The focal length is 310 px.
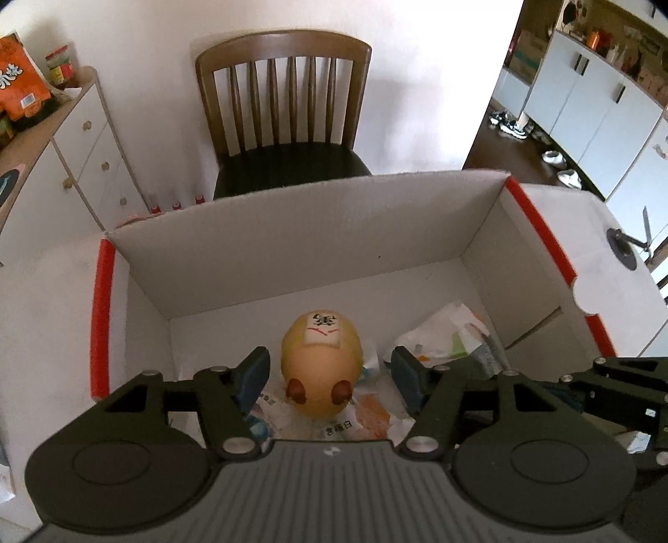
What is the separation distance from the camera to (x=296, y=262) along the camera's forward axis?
216 millimetres

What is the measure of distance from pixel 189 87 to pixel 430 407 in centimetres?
91.9

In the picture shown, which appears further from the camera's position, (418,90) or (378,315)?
(418,90)

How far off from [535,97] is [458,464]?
2635 millimetres

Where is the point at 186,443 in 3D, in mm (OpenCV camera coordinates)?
(-31, 36, 56)

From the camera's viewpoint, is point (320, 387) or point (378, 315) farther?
point (378, 315)

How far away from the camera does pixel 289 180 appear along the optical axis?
0.806m

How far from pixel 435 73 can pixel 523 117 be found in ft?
5.656

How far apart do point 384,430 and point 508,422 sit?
14.4 centimetres

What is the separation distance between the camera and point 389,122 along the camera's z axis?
3.168 feet

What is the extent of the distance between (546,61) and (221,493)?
8.633ft

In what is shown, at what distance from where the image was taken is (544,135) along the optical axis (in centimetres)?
182.3

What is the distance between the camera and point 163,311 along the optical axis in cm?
21.4

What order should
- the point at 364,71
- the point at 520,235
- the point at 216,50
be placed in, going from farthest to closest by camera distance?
the point at 364,71 → the point at 216,50 → the point at 520,235

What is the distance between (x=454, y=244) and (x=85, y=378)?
344 millimetres

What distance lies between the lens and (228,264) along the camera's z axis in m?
0.196

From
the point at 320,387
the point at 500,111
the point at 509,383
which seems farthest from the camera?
the point at 500,111

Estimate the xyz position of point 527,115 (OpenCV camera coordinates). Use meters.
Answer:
(1.542, -1.284, 1.851)

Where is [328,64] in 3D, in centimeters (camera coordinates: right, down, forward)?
(-0.7, -58.2, 70.9)

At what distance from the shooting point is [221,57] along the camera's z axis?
0.590 metres

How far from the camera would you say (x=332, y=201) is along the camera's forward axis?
177mm

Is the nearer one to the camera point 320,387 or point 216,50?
point 320,387

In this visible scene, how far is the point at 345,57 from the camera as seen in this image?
665 millimetres
